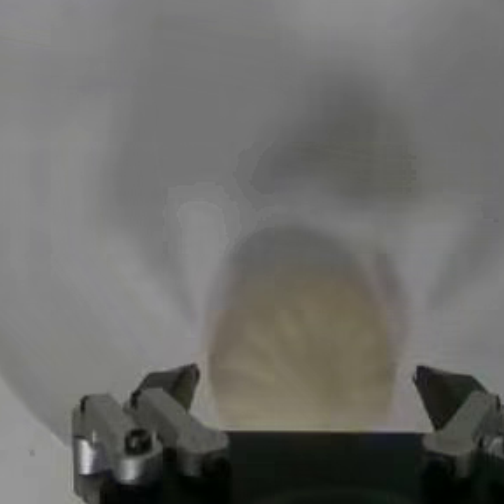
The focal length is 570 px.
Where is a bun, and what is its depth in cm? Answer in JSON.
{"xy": [301, 347], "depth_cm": 25.6}
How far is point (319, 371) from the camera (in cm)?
25.6
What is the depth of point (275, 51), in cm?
24.8
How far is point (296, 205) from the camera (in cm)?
25.7
